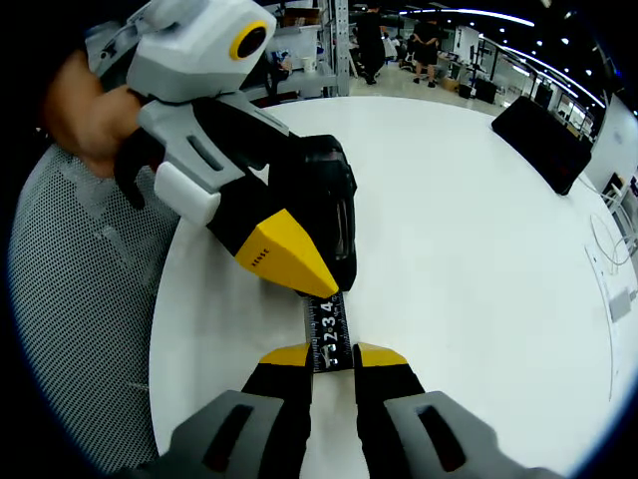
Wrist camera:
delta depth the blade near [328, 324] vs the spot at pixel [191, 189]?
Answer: Approx. 0.047 metres.
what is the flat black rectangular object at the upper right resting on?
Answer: It's resting on the round table.
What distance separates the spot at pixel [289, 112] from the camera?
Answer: Approx. 0.345 metres.
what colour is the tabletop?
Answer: The tabletop is white.
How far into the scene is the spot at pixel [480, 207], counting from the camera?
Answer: Approx. 0.187 metres.
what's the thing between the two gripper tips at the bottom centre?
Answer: black measuring strip with white numbers
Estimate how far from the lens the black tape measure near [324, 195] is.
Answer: Approx. 0.095 metres.
